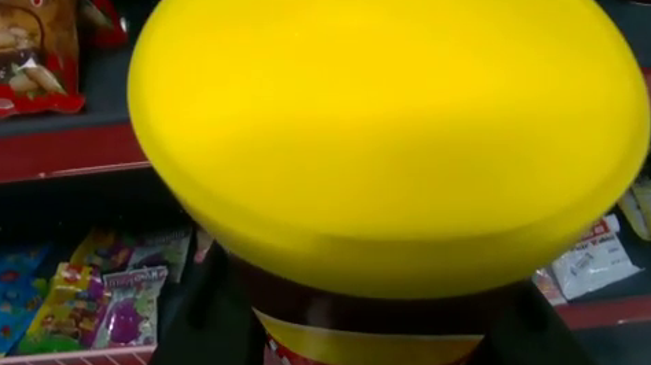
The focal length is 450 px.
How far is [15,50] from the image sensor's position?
40.9 cm

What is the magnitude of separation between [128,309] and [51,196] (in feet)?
0.984

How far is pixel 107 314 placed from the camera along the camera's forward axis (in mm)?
699

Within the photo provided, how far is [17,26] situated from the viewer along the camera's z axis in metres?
0.414

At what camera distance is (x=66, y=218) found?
877 mm

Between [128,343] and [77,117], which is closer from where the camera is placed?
[77,117]

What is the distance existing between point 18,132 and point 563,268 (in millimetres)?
757

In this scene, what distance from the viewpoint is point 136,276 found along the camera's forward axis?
74.3 centimetres

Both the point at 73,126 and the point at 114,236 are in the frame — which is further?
the point at 114,236

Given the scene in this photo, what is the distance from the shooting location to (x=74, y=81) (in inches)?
16.98

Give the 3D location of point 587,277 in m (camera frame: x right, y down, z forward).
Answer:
(0.420, 0.154, 0.711)

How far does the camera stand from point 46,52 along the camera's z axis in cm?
41.8

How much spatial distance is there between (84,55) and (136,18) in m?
0.082

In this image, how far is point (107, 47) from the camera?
0.527 meters

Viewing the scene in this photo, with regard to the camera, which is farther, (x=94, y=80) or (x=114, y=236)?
(x=114, y=236)

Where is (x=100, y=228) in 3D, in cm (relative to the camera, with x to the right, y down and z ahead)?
(-44.4, 9.2, 86.6)

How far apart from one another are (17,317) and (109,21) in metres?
0.549

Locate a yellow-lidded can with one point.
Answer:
(386, 109)
